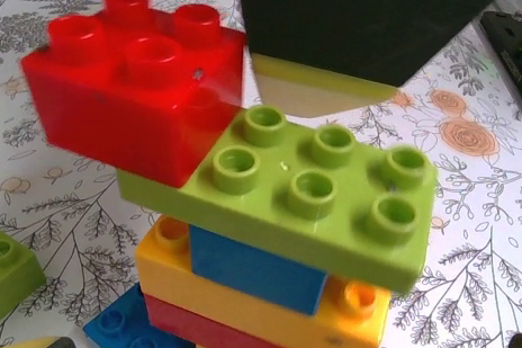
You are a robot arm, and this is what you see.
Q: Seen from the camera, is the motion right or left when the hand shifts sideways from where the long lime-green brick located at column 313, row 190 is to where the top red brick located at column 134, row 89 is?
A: left
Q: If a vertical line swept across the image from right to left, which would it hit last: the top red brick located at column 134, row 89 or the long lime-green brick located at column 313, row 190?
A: the top red brick
